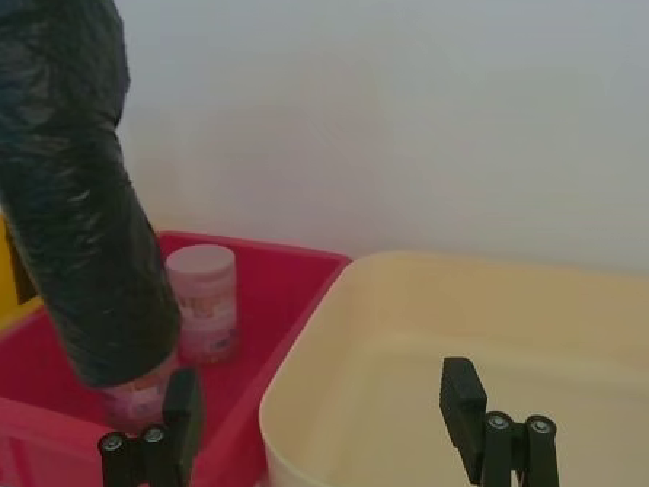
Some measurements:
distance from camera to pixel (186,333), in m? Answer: 0.410 metres.
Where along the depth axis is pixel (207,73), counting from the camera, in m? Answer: 0.491 metres.
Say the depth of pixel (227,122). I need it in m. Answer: 0.503 metres.
